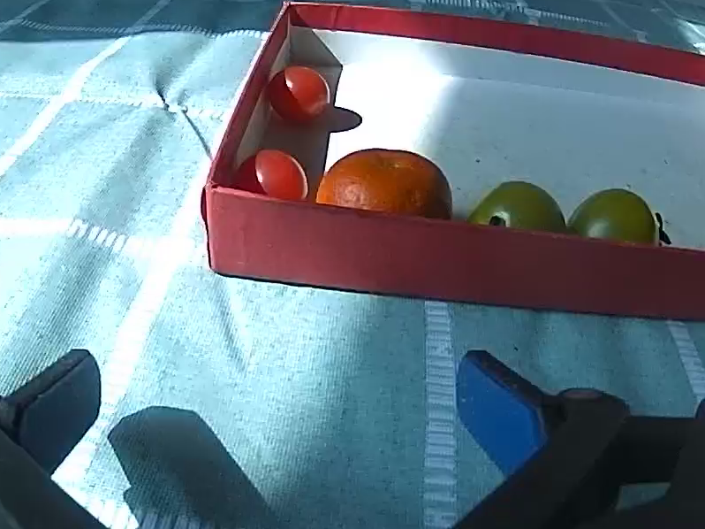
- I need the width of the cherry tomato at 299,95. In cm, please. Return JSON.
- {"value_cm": 2.7}
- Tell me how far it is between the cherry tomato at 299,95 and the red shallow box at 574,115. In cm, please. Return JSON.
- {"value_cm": 15.1}
